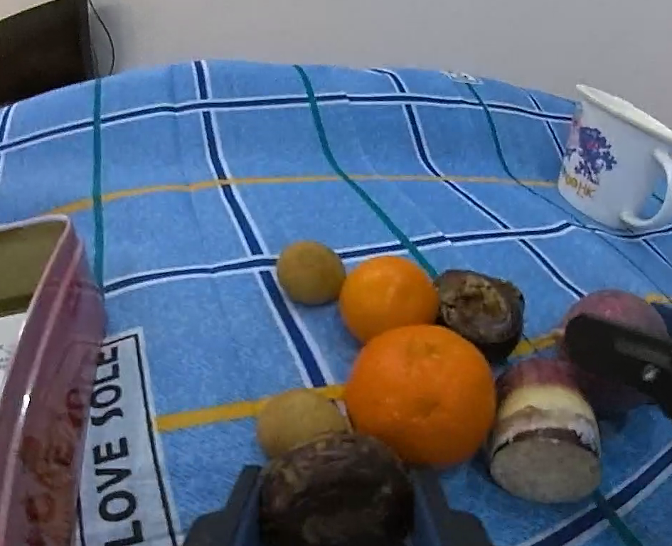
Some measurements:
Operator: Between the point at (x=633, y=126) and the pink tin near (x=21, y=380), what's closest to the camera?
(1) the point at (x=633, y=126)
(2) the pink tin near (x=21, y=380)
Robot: 2
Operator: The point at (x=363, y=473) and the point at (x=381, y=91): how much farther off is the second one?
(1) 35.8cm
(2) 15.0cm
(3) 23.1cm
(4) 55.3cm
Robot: 3
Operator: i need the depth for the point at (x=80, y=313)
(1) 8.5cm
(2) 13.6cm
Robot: 2
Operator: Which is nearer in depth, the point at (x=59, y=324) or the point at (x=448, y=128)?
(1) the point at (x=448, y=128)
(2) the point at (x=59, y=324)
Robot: 2
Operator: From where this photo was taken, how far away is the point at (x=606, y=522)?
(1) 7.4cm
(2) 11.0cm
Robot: 2
